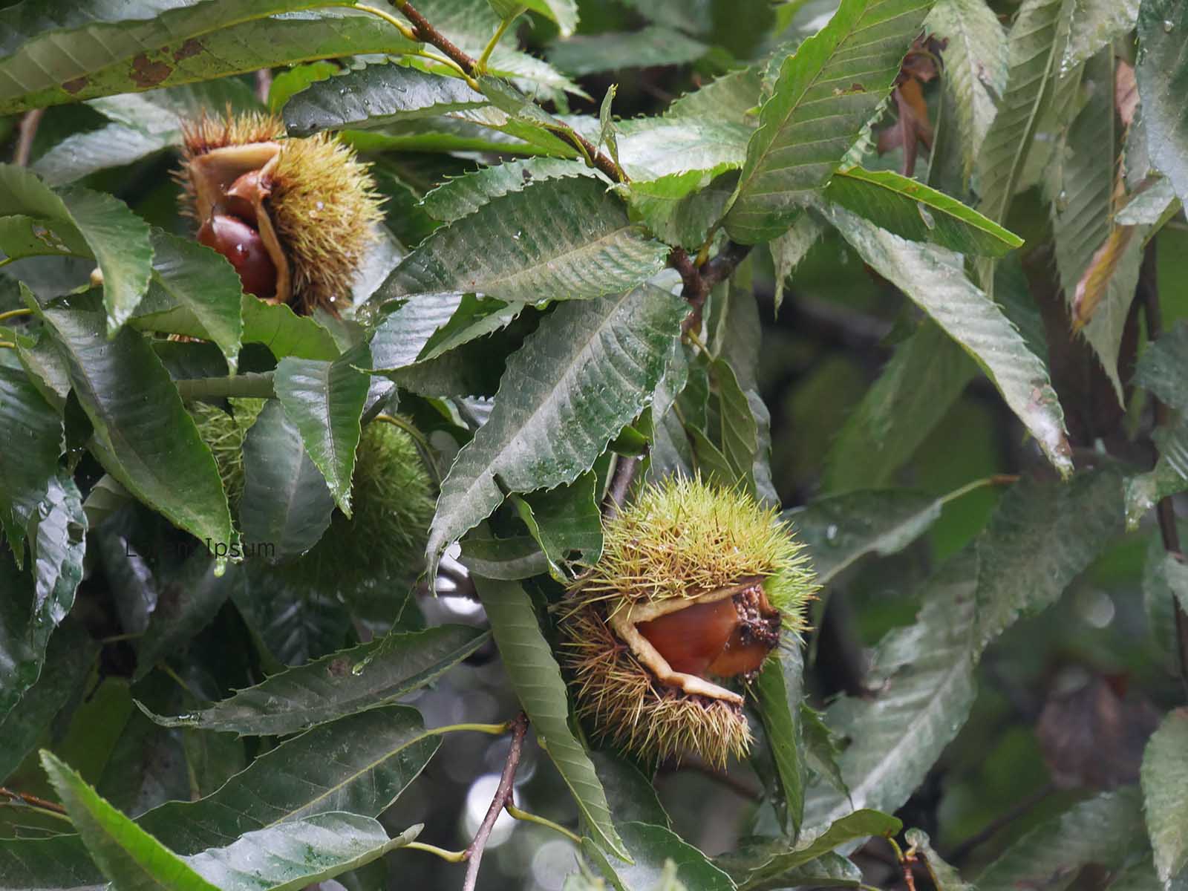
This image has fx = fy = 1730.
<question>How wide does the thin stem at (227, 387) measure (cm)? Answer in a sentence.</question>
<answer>The breadth of the thin stem at (227, 387) is about 0.5 cm.</answer>
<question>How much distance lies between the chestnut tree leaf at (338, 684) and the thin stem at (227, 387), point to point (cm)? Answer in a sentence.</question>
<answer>The 3D distance between the chestnut tree leaf at (338, 684) and the thin stem at (227, 387) comes to 8.3 cm.</answer>
